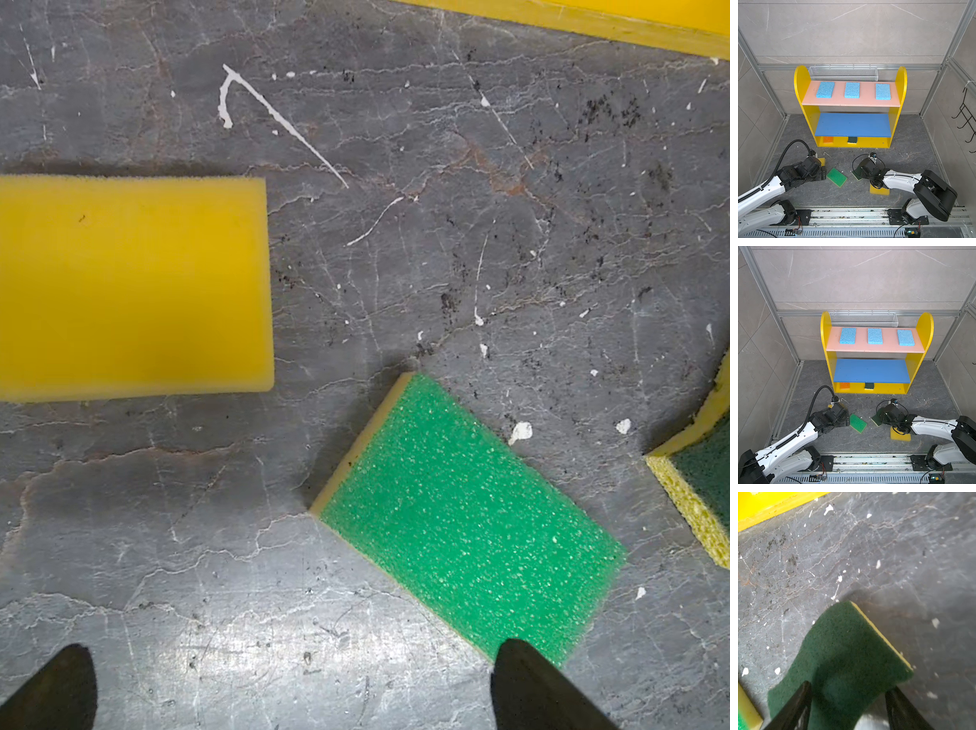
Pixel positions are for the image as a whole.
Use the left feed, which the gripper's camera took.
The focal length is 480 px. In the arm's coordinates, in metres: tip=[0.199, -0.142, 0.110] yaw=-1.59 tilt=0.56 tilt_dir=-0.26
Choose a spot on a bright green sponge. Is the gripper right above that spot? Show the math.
Bright green sponge: at (465, 518)
Going straight down, the gripper lands at: (253, 560)
Offset right in the image ~ 0.082 m
Offset up in the image ~ 0.017 m
Image right, in the arm's axes = (cos(yaw), sin(yaw)) = (cos(-1.59), sin(-1.59)) = (-0.019, -1.000)
Image up, in the arm's axes = (-sin(yaw), cos(yaw)) = (1.000, -0.019)
Move = offset right * image right + offset up * image up = 0.082 * (-0.019, -1.000) + 0.017 * (1.000, -0.019) = (0.015, -0.082) m
New position = tip + move = (0.199, -0.142) + (0.015, -0.082) = (0.214, -0.224) m
Distance to move = sqrt(0.015**2 + (-0.082)**2) = 0.083 m
Lined up (within 0.02 m)? 0.083 >= 0.02, so no
